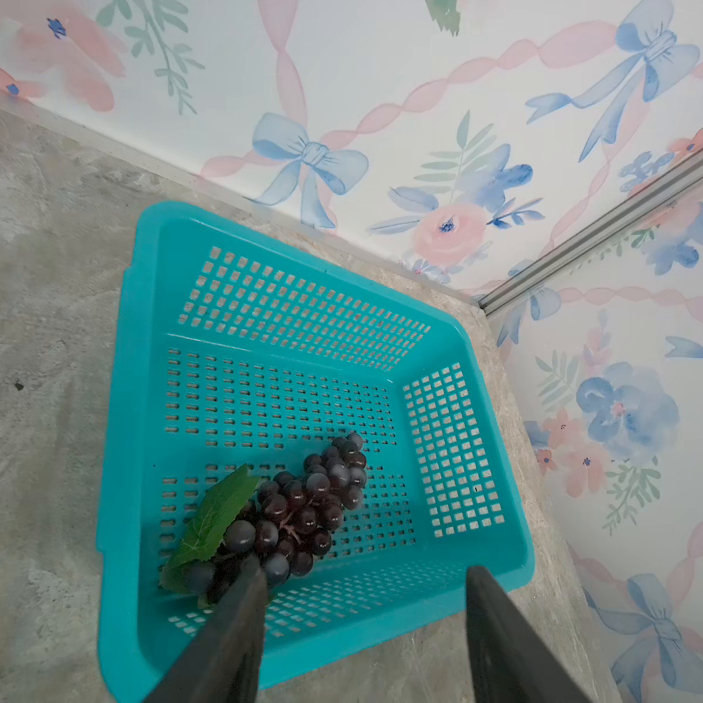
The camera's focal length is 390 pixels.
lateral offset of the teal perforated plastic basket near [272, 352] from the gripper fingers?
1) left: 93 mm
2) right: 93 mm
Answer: 1
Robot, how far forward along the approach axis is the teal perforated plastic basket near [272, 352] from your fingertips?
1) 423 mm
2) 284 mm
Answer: 2
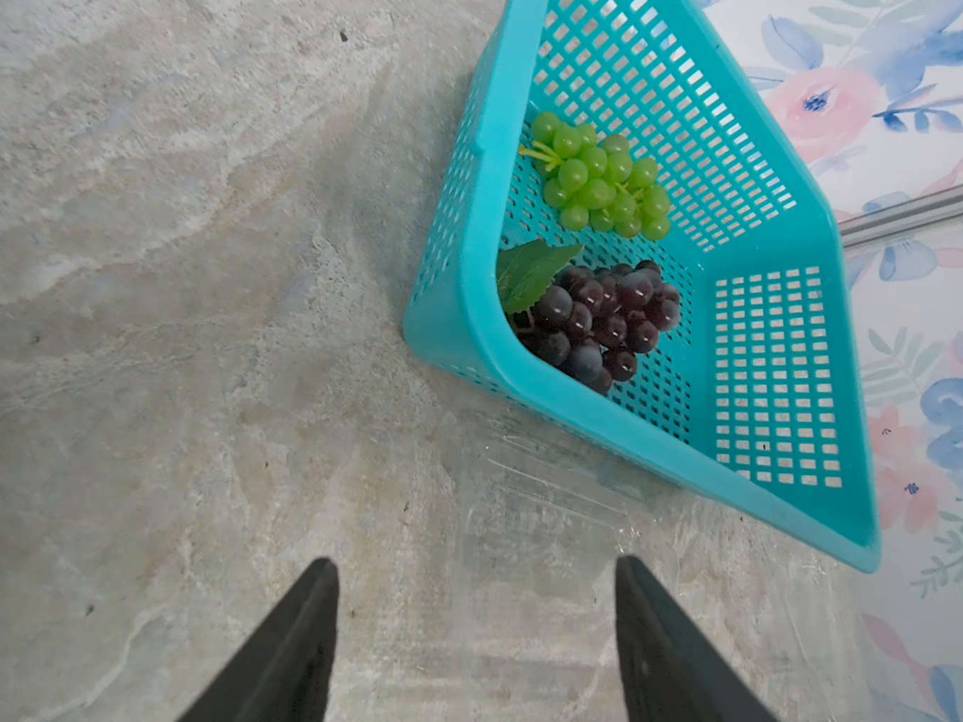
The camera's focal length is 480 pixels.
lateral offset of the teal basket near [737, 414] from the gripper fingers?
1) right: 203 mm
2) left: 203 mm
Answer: 1
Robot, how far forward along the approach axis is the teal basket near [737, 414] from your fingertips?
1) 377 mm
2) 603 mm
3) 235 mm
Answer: 3
